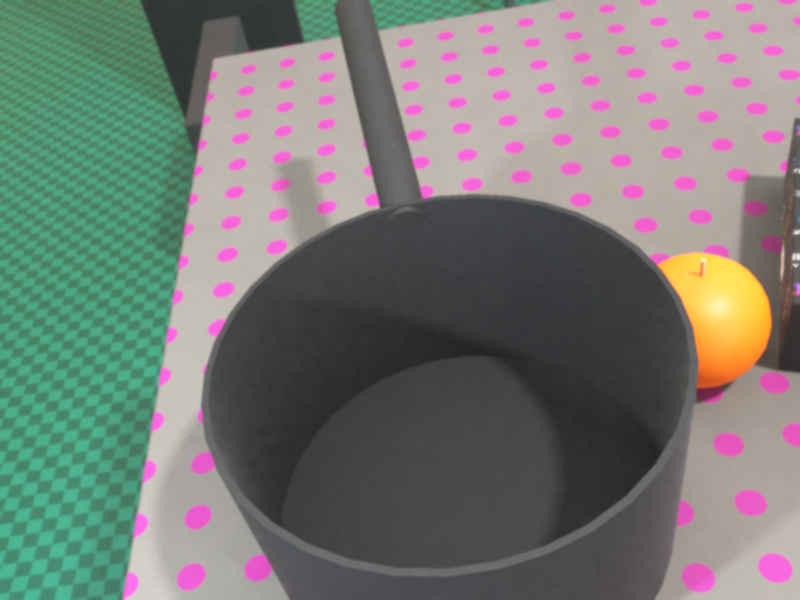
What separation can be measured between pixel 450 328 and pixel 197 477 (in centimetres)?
15.7

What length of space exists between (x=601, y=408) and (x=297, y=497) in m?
0.163

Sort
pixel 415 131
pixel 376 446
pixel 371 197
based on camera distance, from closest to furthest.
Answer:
pixel 376 446, pixel 371 197, pixel 415 131

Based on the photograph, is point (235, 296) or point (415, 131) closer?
point (235, 296)

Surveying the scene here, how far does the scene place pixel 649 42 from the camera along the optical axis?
726 millimetres

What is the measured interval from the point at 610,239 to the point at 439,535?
16.1cm

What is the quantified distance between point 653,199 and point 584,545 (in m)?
0.332

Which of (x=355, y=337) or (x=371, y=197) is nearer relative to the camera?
(x=355, y=337)

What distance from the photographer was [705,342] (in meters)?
0.447

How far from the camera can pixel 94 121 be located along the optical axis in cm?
233.6

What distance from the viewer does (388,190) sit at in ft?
1.505

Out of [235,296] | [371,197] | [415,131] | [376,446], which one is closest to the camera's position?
[376,446]

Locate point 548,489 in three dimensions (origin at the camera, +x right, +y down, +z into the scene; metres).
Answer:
(0.072, 0.092, 0.455)

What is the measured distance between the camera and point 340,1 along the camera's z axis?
1.792 feet

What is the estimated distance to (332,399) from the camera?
1.650 feet

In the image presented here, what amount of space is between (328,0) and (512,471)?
2335 millimetres

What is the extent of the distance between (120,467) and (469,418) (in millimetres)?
1186

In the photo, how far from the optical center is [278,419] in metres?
0.464

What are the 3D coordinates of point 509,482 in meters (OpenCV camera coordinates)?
(0.054, 0.090, 0.461)

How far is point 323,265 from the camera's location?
1.484 feet

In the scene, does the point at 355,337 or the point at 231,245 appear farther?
the point at 231,245

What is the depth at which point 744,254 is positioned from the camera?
55.1cm

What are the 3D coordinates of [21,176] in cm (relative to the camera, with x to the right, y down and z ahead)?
(-89.5, -29.2, 221.1)
